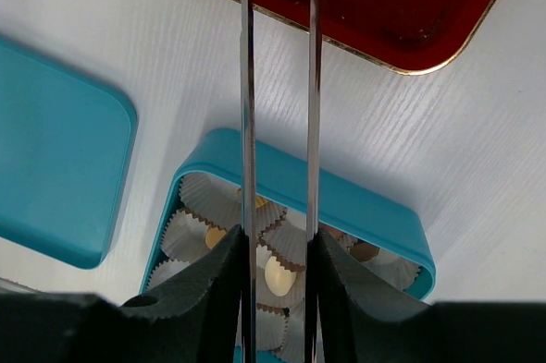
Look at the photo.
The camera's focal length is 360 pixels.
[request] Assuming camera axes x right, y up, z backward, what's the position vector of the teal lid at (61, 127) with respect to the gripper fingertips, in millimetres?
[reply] (-168, 64, -123)
